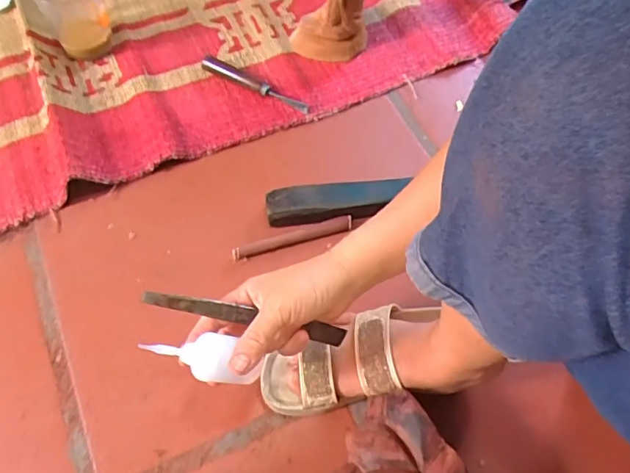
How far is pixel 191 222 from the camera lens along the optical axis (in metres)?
0.60

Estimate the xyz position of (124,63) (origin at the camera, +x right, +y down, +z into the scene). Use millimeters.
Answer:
(-274, -249, 714)

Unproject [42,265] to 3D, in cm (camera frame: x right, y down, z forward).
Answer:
(-31.4, 3.3, 57.2)

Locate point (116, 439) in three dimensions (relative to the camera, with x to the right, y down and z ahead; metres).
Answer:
(-0.195, 0.199, 0.487)

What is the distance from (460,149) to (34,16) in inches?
28.44

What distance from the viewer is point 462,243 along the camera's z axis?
25.3cm

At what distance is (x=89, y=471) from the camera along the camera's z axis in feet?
1.56

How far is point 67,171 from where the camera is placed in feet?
1.94

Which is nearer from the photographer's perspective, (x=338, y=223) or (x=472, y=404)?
(x=472, y=404)

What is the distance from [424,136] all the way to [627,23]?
1.893 ft

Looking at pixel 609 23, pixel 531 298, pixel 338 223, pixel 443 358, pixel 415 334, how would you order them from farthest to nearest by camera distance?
pixel 338 223
pixel 415 334
pixel 443 358
pixel 531 298
pixel 609 23

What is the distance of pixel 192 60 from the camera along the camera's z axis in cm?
75.4

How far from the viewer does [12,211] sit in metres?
0.60

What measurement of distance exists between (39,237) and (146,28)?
0.35 m

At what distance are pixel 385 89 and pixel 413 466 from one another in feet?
1.66

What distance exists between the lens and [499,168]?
0.18 m

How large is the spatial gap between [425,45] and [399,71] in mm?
62

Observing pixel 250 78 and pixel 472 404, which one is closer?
pixel 472 404

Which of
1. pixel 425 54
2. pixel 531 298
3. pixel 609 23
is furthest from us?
pixel 425 54

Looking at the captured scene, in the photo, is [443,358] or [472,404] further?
[472,404]

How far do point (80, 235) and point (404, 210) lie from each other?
15.91 inches

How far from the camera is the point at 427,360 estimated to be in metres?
0.43

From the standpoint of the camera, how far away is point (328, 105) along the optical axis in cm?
69.8
